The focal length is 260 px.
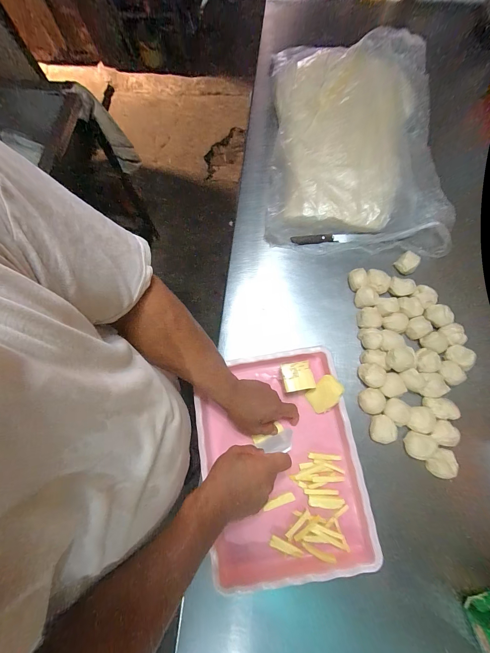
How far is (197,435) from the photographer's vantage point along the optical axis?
480 mm

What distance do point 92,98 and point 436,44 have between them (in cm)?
96.9

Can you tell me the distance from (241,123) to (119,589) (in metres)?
2.123

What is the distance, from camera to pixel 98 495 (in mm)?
231

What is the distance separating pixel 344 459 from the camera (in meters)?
0.486

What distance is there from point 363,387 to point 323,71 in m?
0.768

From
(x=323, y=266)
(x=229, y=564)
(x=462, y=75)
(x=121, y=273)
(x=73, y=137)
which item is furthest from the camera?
(x=73, y=137)

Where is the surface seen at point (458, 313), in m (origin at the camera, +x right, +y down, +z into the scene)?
(0.466, -0.029, 0.573)

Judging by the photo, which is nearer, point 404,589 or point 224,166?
point 404,589

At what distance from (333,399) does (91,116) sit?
1.128 metres

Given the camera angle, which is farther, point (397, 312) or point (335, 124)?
point (335, 124)

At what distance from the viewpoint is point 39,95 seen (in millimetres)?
780

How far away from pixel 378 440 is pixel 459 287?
37.5 centimetres

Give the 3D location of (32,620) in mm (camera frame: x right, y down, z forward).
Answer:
(-138, 191, 170)

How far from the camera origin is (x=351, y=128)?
2.038 ft

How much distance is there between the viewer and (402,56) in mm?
652

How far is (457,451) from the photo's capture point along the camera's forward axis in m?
0.541

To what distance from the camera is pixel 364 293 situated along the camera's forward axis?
1.817 feet

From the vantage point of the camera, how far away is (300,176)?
59.2 cm

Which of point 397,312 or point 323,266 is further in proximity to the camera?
point 323,266

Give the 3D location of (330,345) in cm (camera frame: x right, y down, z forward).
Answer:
(18.0, 4.1, 55.3)

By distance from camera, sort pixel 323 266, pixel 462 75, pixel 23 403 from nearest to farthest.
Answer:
pixel 23 403, pixel 323 266, pixel 462 75

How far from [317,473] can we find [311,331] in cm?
27.1
